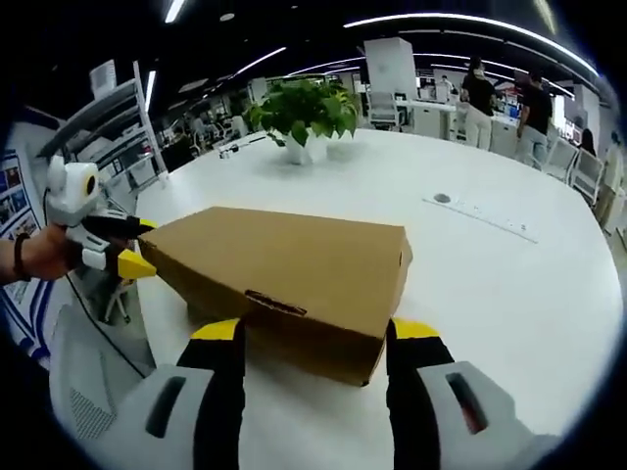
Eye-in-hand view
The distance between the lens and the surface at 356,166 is 0.588 metres.
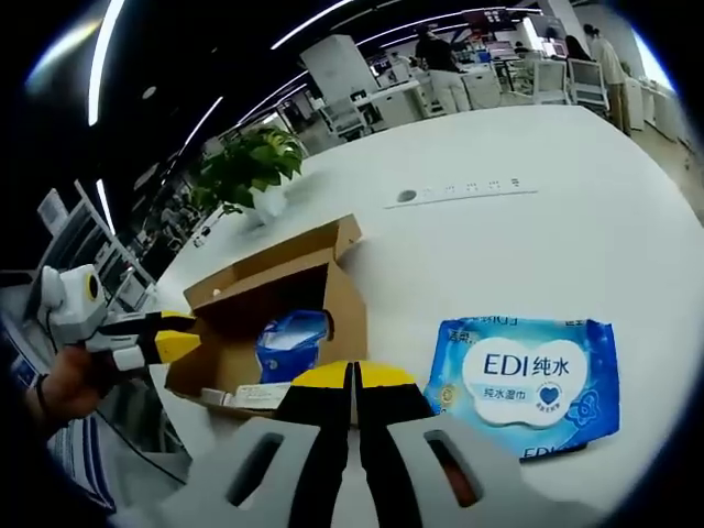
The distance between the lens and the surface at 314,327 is 0.237 metres.
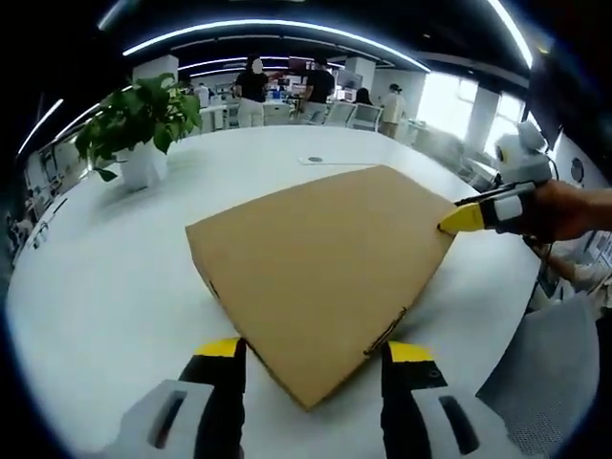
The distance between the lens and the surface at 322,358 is 0.083 metres.
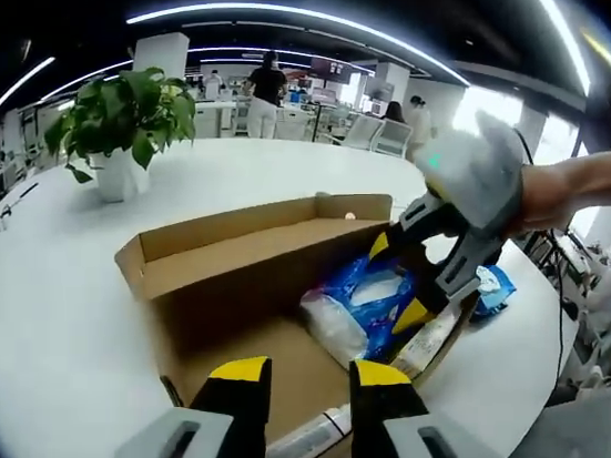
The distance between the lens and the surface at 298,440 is 0.116 metres.
